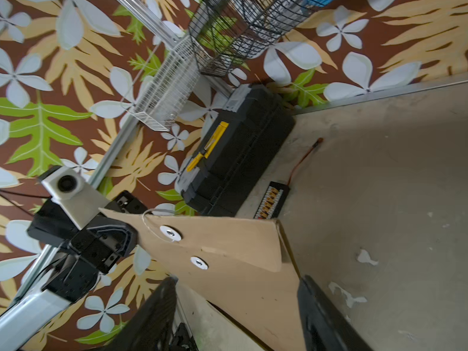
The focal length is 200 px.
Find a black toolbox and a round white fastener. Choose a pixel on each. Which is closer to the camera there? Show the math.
Black toolbox: pixel (250, 128), depth ~ 58.1 cm
Round white fastener: pixel (169, 232), depth ~ 20.4 cm
Compare the depths: 20.4 < 58.1
Answer: round white fastener
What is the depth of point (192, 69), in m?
0.602
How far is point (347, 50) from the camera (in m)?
0.449
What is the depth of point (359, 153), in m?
0.432
